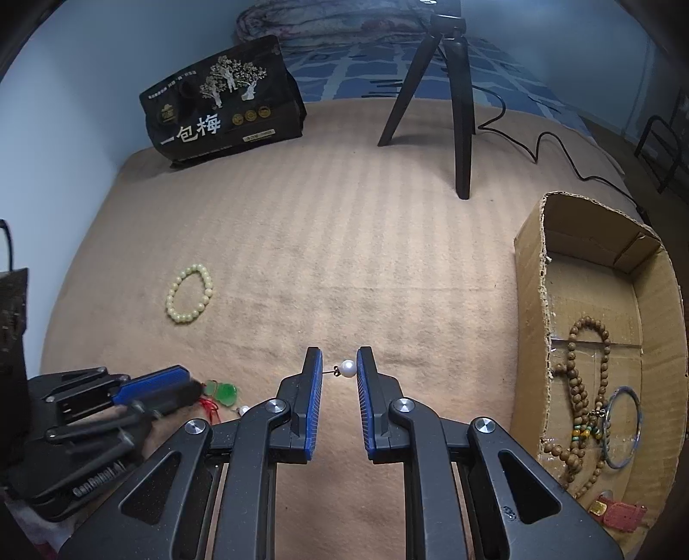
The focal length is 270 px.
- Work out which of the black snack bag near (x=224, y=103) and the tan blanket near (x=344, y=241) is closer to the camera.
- the tan blanket
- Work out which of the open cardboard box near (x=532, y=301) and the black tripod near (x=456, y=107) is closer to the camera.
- the open cardboard box
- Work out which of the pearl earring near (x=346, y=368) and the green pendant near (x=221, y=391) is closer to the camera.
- the pearl earring
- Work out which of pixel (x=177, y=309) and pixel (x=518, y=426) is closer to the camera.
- pixel (x=518, y=426)
